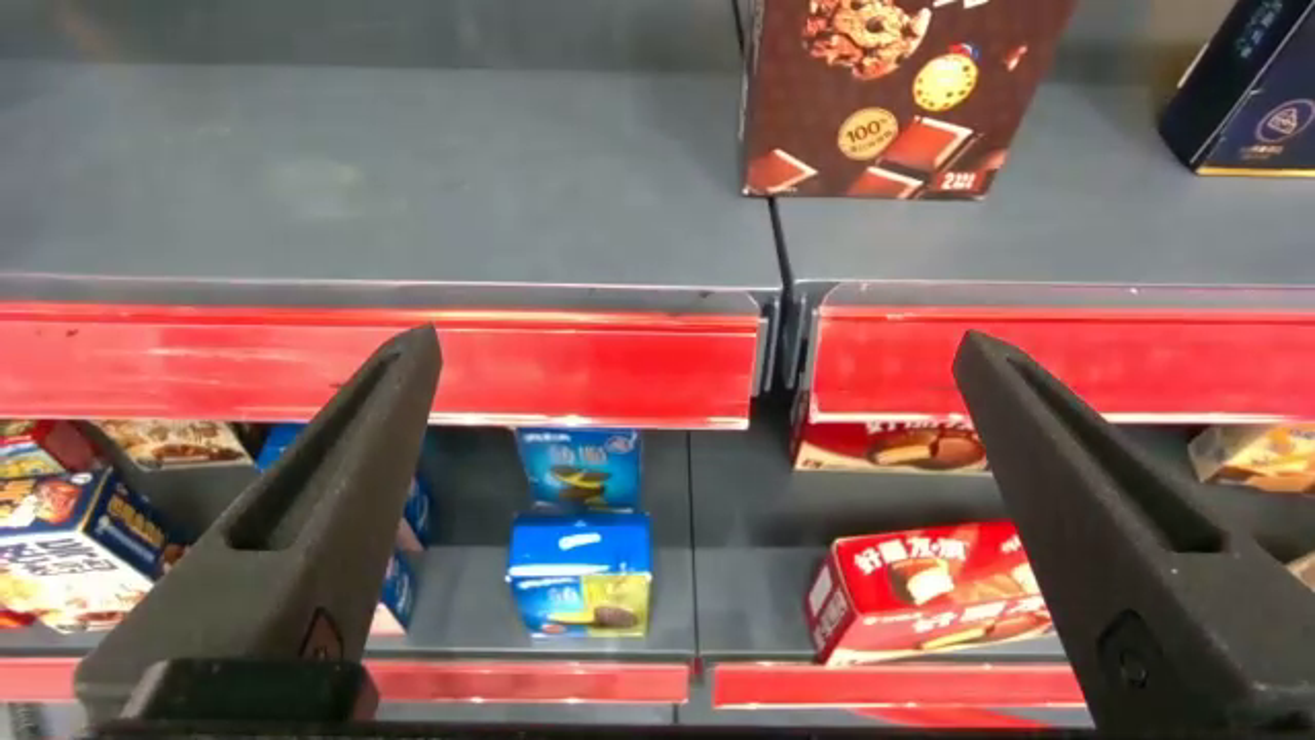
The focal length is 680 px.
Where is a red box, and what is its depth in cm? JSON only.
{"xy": [919, 593], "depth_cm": 47.7}
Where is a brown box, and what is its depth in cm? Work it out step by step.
Location: (892, 81)
Edge pixels: (744, 99), (1030, 99)
Span in pixels = 1030 - 744 = 286 px
Physical span ~ 9.2 cm
Depth = focal length * physical span / span in pixels = 680 * 9.2 / 286 = 21.9 cm
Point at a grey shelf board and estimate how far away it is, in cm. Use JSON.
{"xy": [414, 146], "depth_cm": 26.4}
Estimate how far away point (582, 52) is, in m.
0.310
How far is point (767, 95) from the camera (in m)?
0.215
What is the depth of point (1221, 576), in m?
0.073
